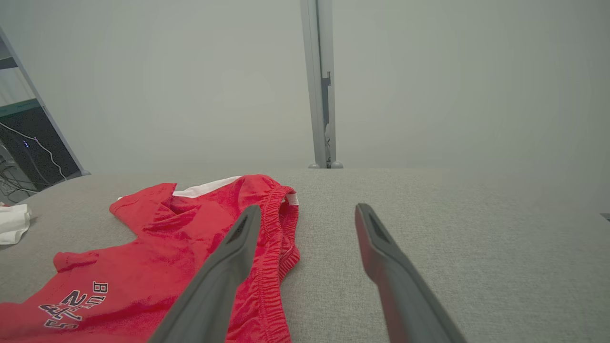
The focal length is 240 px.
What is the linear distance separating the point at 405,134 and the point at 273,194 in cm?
53.2

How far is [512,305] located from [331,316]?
14.6 centimetres

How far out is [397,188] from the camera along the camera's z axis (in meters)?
0.36

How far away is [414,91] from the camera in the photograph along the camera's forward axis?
1.998 feet

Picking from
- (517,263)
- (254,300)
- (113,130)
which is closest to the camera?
(254,300)

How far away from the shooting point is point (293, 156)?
2.454 ft

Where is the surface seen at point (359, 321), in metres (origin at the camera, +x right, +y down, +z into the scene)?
(0.043, 0.120, 0.185)

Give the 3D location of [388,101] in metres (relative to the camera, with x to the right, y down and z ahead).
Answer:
(0.225, -0.184, 0.632)

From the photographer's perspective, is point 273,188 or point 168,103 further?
point 168,103

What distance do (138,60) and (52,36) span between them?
296 mm

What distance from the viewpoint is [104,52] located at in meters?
0.67

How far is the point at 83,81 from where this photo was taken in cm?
73.0

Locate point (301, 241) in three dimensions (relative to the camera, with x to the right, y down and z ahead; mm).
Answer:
(-4, 81, 265)

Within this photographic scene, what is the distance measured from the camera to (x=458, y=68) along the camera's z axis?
1.859 feet

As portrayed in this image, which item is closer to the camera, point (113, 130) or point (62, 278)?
point (62, 278)

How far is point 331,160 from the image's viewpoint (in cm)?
74.6

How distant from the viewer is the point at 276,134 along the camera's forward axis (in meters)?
0.72

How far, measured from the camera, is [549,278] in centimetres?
20.0

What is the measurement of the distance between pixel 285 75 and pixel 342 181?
381 millimetres

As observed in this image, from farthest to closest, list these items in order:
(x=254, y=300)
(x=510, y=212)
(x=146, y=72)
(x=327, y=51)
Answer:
(x=146, y=72) → (x=327, y=51) → (x=510, y=212) → (x=254, y=300)

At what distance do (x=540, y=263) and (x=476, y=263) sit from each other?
0.199ft

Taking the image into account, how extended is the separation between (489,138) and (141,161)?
112.1 centimetres

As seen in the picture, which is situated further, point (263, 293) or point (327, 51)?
point (327, 51)
